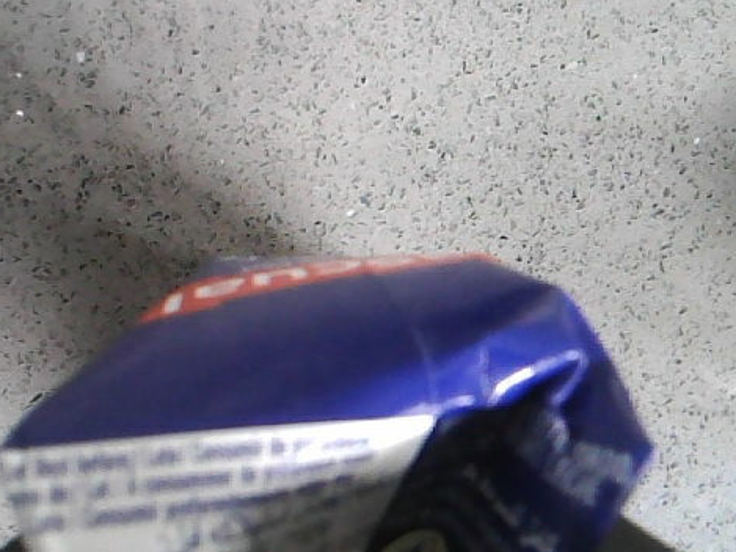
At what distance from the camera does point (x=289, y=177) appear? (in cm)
28.3 centimetres
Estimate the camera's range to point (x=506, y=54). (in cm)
30.0 centimetres
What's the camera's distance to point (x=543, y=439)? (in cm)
7.2 centimetres
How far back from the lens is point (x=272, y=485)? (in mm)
66 millimetres
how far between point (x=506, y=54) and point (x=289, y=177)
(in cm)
9.8 centimetres
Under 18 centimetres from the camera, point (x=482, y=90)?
no
